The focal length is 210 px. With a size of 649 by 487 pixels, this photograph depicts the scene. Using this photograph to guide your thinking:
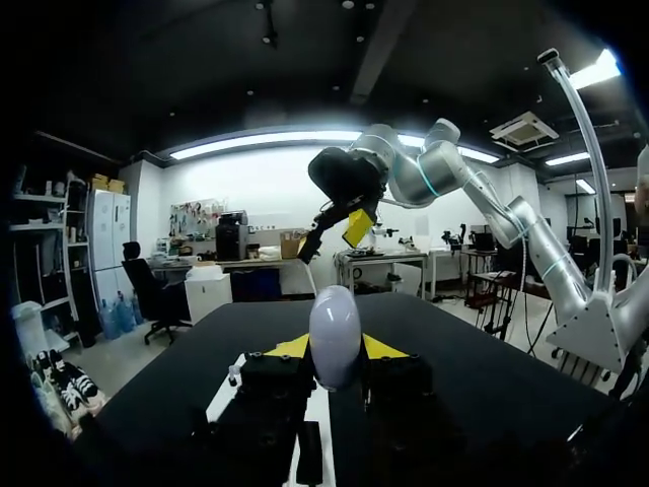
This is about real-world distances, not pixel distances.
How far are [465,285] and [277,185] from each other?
11.470ft

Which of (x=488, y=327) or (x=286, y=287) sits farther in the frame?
(x=286, y=287)

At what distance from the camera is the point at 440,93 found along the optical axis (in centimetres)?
237.8

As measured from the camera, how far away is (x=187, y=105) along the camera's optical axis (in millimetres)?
2035

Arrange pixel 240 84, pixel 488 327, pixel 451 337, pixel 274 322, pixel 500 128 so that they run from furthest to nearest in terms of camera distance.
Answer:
pixel 500 128 > pixel 240 84 > pixel 488 327 > pixel 274 322 > pixel 451 337

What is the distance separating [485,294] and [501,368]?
2.867 meters

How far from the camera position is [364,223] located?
9.18 inches

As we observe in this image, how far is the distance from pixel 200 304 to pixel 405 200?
7.351ft

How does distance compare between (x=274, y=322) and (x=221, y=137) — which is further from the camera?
(x=221, y=137)

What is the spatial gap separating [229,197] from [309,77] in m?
2.157

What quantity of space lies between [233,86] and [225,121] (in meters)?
0.578

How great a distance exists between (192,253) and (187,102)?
244.4cm

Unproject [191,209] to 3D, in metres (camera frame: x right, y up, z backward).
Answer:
(-2.428, 0.756, -2.841)

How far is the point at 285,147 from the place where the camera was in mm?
3001

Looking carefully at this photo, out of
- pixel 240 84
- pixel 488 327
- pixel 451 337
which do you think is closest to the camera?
pixel 451 337

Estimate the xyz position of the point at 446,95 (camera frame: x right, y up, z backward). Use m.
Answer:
(1.717, 2.559, -2.392)

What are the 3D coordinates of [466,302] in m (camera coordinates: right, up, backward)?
(1.754, -0.650, -2.525)

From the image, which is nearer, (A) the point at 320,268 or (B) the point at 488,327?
(B) the point at 488,327

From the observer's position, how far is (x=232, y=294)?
8.288 ft

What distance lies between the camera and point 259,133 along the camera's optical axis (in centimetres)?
245.4

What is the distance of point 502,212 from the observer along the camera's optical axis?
518mm

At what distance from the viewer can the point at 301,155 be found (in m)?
3.034

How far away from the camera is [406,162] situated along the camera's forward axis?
403 mm
